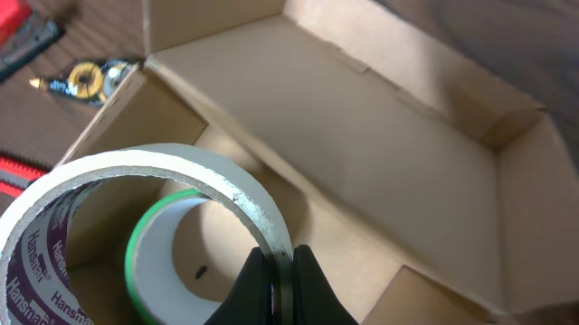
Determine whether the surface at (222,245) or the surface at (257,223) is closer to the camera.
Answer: The nearer one is the surface at (257,223).
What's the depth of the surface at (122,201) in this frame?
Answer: Roughly 0.192 meters.
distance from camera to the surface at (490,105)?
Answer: Roughly 0.193 meters.
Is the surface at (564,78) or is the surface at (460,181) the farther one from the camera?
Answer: I think the surface at (564,78).
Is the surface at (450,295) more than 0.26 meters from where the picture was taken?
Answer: no
